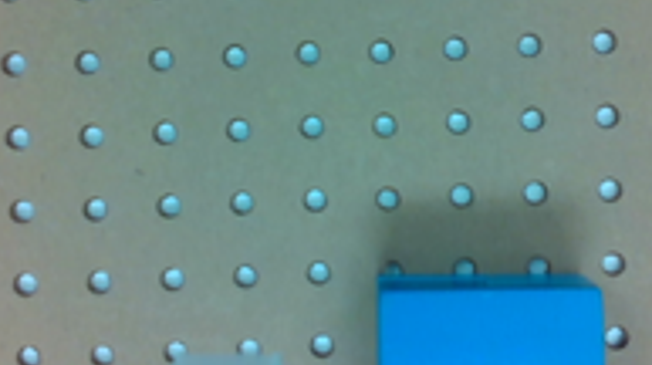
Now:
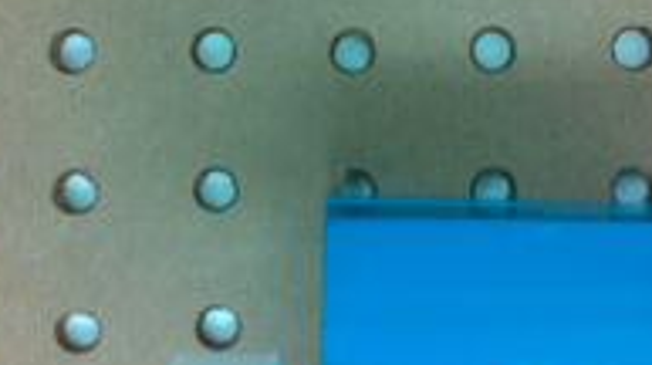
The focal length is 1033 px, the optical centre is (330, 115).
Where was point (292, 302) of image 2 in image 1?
[360, 332]
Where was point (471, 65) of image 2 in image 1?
[450, 204]
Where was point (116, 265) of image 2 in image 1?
[267, 314]
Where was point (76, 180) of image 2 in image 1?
[244, 269]
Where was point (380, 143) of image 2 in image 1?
[404, 247]
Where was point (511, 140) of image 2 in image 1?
[473, 243]
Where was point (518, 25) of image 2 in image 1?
[474, 182]
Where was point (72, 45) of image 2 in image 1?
[240, 199]
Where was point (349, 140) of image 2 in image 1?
[388, 245]
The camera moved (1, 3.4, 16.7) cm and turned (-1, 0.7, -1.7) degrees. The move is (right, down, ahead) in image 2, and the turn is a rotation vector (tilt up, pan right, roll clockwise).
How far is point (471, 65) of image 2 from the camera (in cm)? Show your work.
Match in image 1: (450, 204)
Lens distortion: small
Without the rotation = (450, 204) rotated by (1, -0.7, 1.7) degrees = (435, 189)
Shift in y = 189 - 65 = 124 px
Pixels from centre = 189 - 115 = 74 px
Depth = (focal length · move down - pixels from centre · move ahead) / shift = (1033 · 3.4 - 74 · 16.7) / 124 = (3512.2 - 1235.8) / 124 = 2276.4 / 124 = 18.4 cm
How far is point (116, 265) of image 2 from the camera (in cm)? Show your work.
Match in image 1: (267, 314)
Lens distortion: small
Without the rotation = (267, 314) rotated by (1, -0.7, 1.7) degrees = (249, 293)
Shift in x = 249 - 116 = 133 px
Pixels from centre = 249 - 330 = -81 px
Depth = (focal length · move right - pixels from centre · move ahead) / shift = (1033 · 1 - (-81) · 16.7) / 133 = (1033 - (-1352.7)) / 133 = 2385.7 / 133 = 17.9 cm
